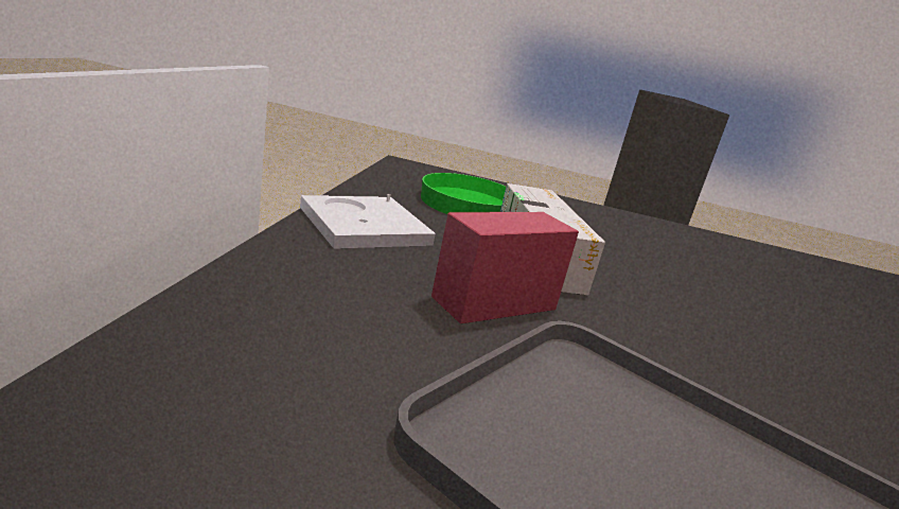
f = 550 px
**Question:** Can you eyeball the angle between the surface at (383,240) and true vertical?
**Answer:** About 1°.

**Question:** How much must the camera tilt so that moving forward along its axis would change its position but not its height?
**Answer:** About 22°.

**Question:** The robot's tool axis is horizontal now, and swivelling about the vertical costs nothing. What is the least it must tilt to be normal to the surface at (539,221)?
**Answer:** About 90°.

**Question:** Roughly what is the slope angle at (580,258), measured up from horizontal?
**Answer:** About 90°.

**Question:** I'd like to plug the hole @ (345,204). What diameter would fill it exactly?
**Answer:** About 5 cm.

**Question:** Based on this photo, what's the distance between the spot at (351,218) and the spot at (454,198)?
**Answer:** About 17 cm.

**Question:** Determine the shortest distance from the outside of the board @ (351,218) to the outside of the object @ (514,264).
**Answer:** About 11 cm.

